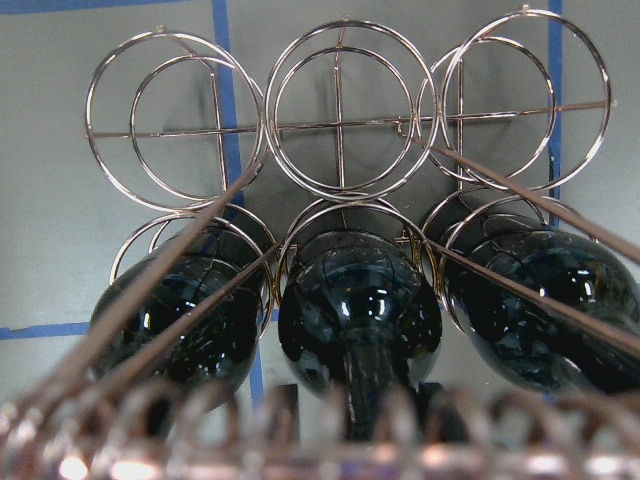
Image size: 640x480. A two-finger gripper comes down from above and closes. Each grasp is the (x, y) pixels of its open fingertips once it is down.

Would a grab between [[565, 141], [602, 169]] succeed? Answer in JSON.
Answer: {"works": true}

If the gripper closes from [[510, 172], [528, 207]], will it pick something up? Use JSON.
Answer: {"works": false, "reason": "misses"}

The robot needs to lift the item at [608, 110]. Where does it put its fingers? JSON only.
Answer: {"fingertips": [[569, 142], [599, 167]]}

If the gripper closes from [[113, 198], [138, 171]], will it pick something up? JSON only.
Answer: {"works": true}

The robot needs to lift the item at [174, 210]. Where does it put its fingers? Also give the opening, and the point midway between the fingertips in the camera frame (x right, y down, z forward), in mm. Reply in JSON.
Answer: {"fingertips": [[123, 204], [143, 176]], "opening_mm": 26, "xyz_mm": [-141, -34, 338]}

